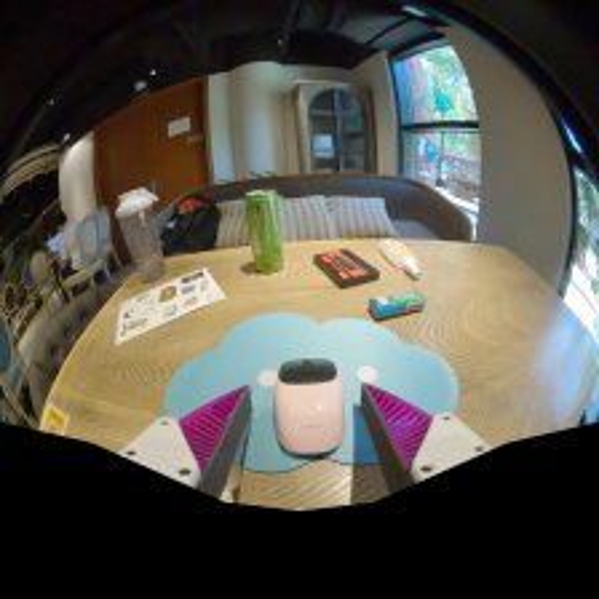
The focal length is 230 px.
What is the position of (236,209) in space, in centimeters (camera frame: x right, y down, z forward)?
(-38.7, -54.5, 132.7)

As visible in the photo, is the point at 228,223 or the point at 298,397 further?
the point at 228,223

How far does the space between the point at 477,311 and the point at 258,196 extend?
426mm

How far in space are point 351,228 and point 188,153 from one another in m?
2.480

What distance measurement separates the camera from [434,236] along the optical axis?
1.194m

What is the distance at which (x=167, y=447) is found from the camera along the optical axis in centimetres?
7.1

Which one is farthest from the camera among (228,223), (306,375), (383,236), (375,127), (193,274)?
(375,127)

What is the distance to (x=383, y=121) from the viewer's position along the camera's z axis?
182.7 cm

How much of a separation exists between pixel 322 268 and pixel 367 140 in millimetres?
2583

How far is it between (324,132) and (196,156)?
5.206ft

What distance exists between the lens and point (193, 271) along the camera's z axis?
48.4cm

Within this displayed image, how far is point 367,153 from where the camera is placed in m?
2.268

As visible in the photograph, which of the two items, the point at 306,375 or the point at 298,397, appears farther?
the point at 306,375

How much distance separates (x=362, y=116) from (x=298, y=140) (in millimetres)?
848

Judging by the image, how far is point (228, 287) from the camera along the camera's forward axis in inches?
16.28

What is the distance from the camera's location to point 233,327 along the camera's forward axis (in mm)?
320

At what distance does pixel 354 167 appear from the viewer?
239.1 centimetres

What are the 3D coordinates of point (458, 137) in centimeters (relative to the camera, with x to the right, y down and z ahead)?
(124.0, -125.9, 113.2)

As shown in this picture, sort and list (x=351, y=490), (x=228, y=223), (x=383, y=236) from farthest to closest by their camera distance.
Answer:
(x=228, y=223), (x=383, y=236), (x=351, y=490)

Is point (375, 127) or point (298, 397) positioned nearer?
point (298, 397)

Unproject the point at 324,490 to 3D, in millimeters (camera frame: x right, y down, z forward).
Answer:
(20, 154, 138)

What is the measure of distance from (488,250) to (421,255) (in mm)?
314

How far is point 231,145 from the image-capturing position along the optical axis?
2.264 meters
